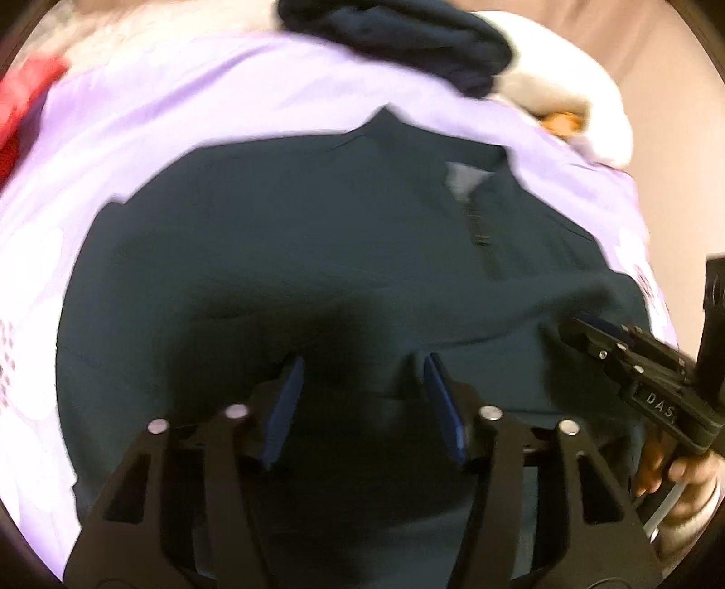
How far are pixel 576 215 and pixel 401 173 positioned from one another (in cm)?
33.3

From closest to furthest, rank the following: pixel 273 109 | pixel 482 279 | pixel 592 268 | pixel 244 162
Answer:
pixel 244 162, pixel 482 279, pixel 273 109, pixel 592 268

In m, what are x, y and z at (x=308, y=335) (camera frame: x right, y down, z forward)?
(-0.025, 0.022, 0.128)

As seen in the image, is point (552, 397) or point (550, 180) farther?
point (550, 180)

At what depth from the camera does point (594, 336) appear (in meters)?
0.133

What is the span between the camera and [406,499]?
0.102 m

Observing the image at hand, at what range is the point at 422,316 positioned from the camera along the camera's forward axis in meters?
0.145

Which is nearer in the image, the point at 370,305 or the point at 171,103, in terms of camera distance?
the point at 370,305

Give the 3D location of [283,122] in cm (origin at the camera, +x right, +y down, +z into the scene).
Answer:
(-7.3, -15.4, 21.9)

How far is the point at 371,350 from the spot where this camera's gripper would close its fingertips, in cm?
0.7

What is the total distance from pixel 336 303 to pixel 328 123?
193 mm

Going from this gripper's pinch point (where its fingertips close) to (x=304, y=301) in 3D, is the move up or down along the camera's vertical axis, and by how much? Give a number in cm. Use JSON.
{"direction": "up", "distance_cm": 2.9}

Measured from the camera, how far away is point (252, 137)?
20.9cm

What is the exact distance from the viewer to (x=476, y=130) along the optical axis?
0.280m

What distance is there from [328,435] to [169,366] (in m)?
0.081

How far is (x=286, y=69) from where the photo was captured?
20.9 centimetres

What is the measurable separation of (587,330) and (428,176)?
170mm

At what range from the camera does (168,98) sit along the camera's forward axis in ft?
0.577

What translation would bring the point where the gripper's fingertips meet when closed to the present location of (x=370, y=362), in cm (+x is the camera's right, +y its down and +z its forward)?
(0.4, 0.1, 0.1)

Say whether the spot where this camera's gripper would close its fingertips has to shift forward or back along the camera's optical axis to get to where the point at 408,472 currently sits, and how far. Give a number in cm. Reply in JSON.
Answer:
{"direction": "back", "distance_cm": 2.1}

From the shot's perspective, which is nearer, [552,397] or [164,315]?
[164,315]

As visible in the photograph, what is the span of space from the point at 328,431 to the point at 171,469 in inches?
2.98

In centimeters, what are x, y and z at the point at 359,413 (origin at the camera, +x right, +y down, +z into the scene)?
(-0.1, 5.8, 12.0)

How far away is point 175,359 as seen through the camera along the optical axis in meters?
0.106

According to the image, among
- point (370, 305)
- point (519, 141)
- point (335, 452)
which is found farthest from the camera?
point (519, 141)

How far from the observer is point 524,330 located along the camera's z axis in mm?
171

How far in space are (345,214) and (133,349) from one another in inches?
5.73
